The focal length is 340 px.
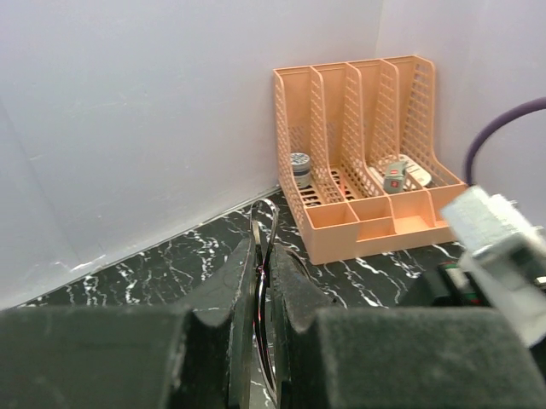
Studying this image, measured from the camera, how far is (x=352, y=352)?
3.1cm

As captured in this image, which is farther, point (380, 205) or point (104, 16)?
point (380, 205)

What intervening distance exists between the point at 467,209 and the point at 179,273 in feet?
1.781

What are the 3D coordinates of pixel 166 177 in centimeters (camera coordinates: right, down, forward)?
(-20.2, -5.9, 67.7)

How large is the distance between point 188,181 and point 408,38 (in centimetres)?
57.8

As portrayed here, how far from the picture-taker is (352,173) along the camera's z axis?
788 mm

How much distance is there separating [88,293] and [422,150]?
757 mm

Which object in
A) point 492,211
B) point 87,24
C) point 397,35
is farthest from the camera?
point 397,35

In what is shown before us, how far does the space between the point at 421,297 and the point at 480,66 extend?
632 mm

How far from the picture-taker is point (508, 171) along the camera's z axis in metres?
0.664

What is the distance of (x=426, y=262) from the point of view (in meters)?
0.611

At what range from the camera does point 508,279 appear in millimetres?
157

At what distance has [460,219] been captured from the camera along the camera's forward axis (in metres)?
0.167

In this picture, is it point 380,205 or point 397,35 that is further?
point 397,35

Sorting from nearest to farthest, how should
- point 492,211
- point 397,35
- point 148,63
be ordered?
1. point 492,211
2. point 148,63
3. point 397,35

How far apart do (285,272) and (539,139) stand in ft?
2.339

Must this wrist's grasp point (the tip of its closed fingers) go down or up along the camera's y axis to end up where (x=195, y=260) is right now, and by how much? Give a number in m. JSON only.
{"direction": "down", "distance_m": 0.085}

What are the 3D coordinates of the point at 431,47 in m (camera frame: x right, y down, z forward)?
(0.349, -0.340, 0.702)

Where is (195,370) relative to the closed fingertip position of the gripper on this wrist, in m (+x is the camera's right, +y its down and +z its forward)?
(-0.006, 0.000, -0.111)

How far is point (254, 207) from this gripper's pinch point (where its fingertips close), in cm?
62.9

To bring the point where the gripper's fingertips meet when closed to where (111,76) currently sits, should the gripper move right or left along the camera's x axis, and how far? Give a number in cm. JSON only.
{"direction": "left", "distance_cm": 25.3}

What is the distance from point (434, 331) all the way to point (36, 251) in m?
0.710

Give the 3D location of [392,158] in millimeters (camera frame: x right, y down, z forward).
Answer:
(285, -110, 760)

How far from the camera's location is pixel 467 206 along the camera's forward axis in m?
0.167

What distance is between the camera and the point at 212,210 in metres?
0.764

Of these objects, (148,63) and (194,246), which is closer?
(148,63)

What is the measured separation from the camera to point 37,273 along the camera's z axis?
0.610 metres
